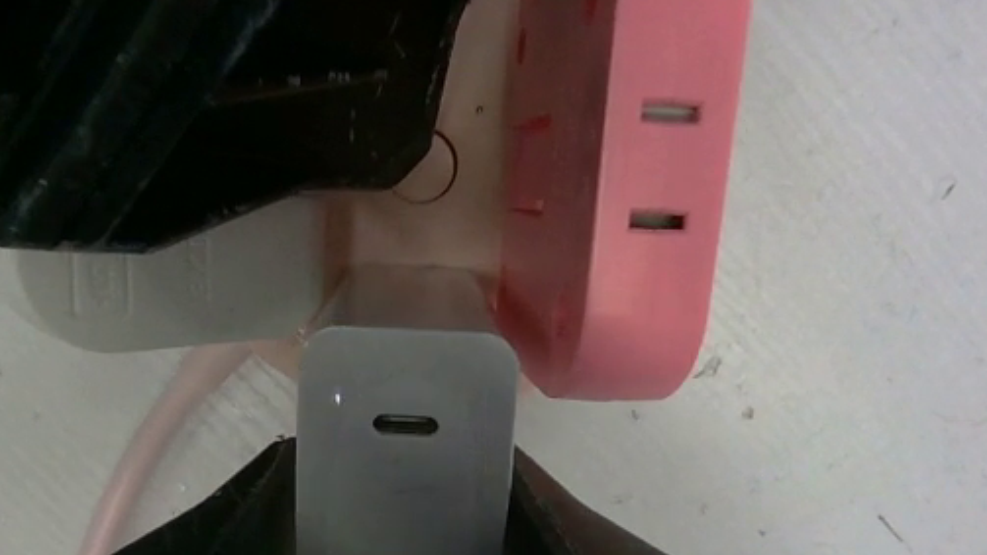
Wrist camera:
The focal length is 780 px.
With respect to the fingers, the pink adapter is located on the right.
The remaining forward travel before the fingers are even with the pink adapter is 2.2 cm.
